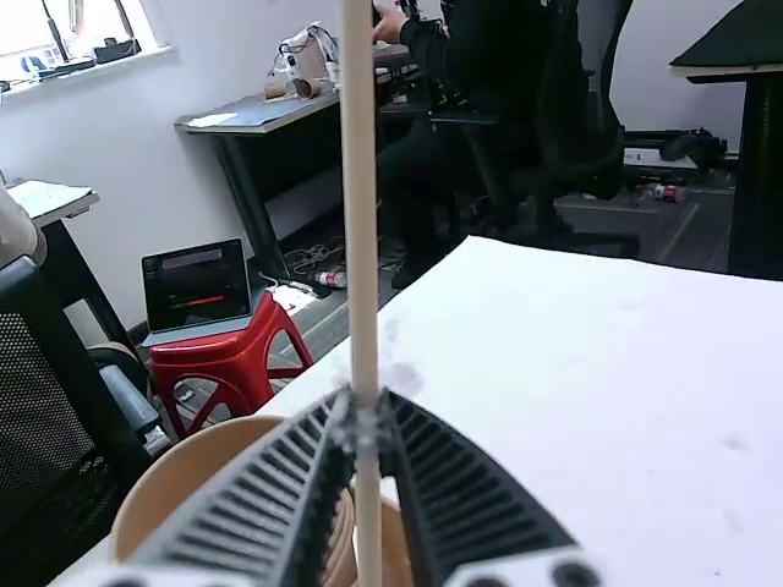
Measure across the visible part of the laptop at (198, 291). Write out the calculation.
Actual size ~ 21.8 cm
Opposite edges: (146, 302), (248, 282)
Apparent size = sqrt((248 - 146)**2 + (302 - 282)**2) = 104 px
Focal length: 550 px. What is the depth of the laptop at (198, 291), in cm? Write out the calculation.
Distance from the camera = focal length * actual size / apparent size = 550 * 21.8 / 104 = 115.3 cm
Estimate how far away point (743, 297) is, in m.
0.450
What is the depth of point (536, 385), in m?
0.423
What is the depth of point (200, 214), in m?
2.079
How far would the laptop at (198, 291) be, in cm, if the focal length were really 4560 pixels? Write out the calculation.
Distance from the camera = focal length * actual size / apparent size = 4560 * 21.8 / 104 = 955.8 cm
